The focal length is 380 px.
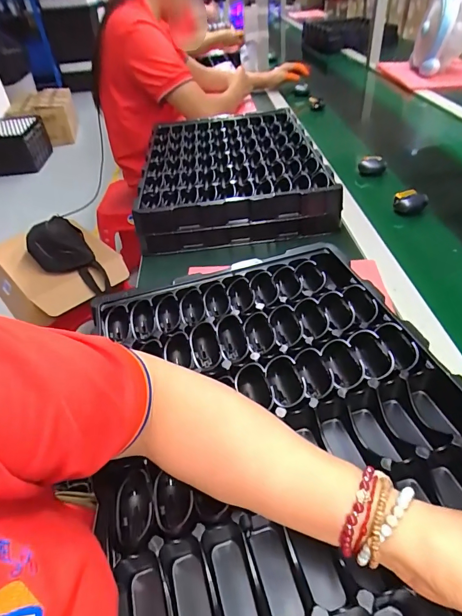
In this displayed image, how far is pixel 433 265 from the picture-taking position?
73.3cm

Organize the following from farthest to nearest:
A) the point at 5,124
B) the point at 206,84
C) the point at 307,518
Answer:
the point at 5,124
the point at 206,84
the point at 307,518

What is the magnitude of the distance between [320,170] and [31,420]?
1.976 feet

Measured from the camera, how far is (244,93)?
1092 millimetres

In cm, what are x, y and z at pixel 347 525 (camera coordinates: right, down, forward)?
(7.1, 13.2, 23.3)

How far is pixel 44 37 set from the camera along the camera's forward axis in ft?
5.45

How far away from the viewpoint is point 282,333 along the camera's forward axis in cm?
46.0

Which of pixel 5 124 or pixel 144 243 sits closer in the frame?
pixel 144 243

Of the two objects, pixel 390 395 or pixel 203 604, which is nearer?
pixel 203 604

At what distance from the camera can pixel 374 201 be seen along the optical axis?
81.1cm

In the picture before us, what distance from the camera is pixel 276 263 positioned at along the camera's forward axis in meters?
0.51

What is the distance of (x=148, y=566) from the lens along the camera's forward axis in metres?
0.29

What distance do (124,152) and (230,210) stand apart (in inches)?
24.11

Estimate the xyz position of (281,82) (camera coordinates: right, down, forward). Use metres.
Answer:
(0.149, -0.664, 1.130)

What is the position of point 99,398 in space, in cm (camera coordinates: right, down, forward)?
(-8.1, 5.6, 23.8)

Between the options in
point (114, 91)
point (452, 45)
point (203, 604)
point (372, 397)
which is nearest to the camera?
point (203, 604)

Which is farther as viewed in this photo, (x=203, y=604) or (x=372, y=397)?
(x=372, y=397)

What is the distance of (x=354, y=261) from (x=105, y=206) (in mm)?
905

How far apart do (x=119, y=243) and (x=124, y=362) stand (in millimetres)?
1093

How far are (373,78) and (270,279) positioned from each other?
130.2cm

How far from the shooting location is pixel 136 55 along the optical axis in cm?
66.2

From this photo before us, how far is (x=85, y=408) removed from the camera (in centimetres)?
22.6

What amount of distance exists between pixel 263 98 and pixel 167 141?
49.6cm
